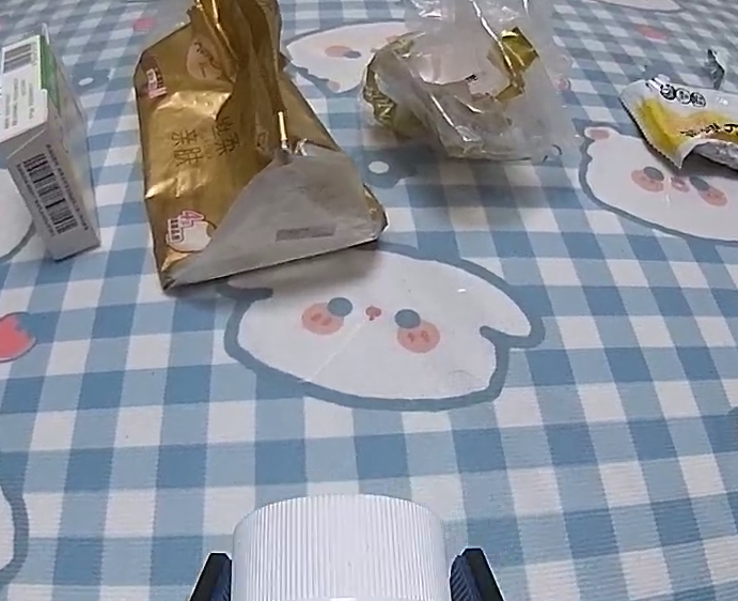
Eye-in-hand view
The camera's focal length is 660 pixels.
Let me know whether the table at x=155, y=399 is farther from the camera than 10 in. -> No.
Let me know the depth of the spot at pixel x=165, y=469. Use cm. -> ~18.4 cm.
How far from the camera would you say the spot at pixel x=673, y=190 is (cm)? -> ~28.7 cm.
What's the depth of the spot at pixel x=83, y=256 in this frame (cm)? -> ~24.4 cm.
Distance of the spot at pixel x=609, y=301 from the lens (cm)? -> ~23.6 cm.
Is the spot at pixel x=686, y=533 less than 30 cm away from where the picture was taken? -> Yes.
